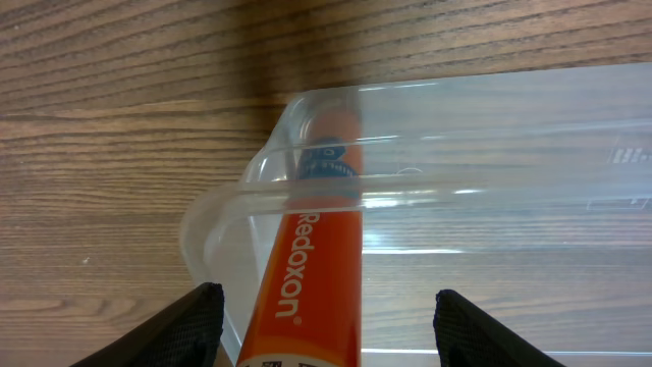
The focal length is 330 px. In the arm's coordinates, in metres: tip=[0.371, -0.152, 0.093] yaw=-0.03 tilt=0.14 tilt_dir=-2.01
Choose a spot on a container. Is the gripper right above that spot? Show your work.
Container: at (503, 185)
Where the gripper would land: (337, 144)
Error right in the picture ~ 0.095 m
Error up in the picture ~ -0.021 m
Picture right, in the arm's axes = (cos(yaw), sin(yaw)) = (cos(-0.03), sin(-0.03)) = (1.000, -0.030)
Picture up, in the arm's axes = (-sin(yaw), cos(yaw)) = (0.030, 1.000)
Move = error right * picture right + error up * picture up = 0.095 * (1.000, -0.030) + (-0.021) * (0.030, 1.000) = (0.094, -0.024) m
Goal = tip + move = (0.371, -0.152) + (0.094, -0.024) = (0.465, -0.176) m
Distance to move = sqrt(0.094**2 + (-0.024)**2) = 0.097 m
Lined up (within 0.02 m)? 0.097 >= 0.02, so no
